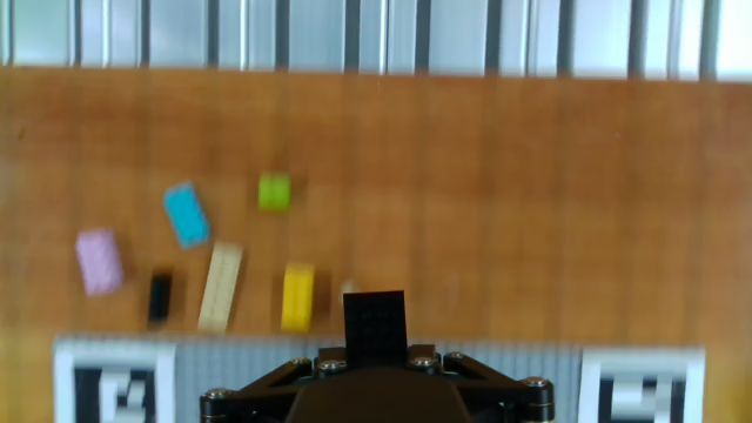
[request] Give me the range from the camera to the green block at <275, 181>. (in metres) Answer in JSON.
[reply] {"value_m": 0.300}
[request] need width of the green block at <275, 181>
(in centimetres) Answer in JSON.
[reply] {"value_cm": 1.7}
